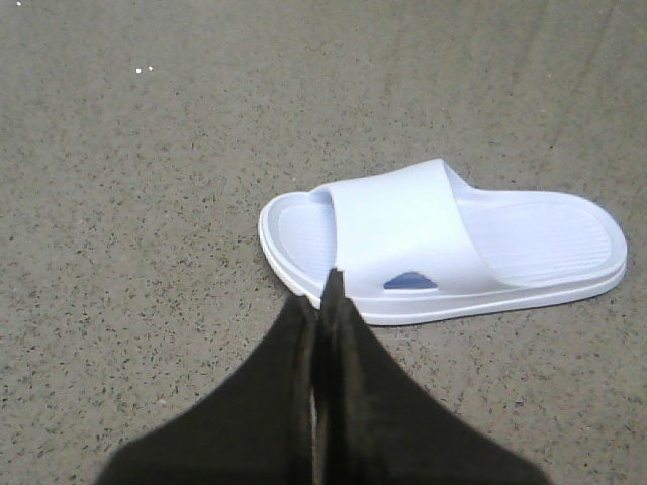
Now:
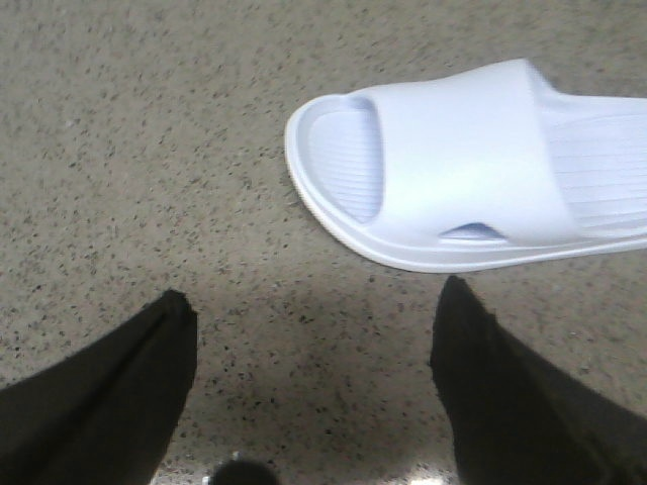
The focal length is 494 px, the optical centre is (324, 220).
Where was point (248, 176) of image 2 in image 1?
[226, 257]
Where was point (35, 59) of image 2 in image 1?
[59, 177]
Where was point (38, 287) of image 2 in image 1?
[33, 347]
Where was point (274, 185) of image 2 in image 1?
[248, 263]
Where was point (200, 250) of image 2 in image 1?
[181, 314]
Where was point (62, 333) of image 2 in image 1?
[48, 386]
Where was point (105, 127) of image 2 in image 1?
[110, 224]
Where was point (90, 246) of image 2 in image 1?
[84, 313]
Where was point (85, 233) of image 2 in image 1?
[81, 304]
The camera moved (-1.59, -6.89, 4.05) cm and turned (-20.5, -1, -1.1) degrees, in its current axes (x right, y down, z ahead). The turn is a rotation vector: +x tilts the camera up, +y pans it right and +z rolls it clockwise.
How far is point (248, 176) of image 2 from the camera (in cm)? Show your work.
Same point in image 1: (226, 257)
Lens distortion: small
With the camera's turn undone = (226, 257) rotated by (20.5, 1, 1.1) degrees = (232, 75)
Disparity in y = 75 − 176 = -101 px
Pixels from centre = 75 − 220 = -145 px
Depth = (focal length × move down − pixels from centre × move ahead) / disparity = (494 × (-6.89) − (-145) × 4.05) / (-101) = (-3403.66 − (-587.25)) / (-101) = -2816.41 / (-101) = 27.9 cm
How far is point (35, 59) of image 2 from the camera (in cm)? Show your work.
Same point in image 1: (59, 177)
Lens distortion: small
With the camera's turn undone = (59, 177) rotated by (20.5, 1, 1.1) degrees = (46, -20)
Disparity in y = -20 − 59 = -79 px
Pixels from centre = -20 − 220 = -240 px
Depth = (focal length × move down − pixels from centre × move ahead) / disparity = (494 × (-6.89) − (-240) × 4.05) / (-79) = (-3403.66 − (-972)) / (-79) = -2431.66 / (-79) = 30.8 cm
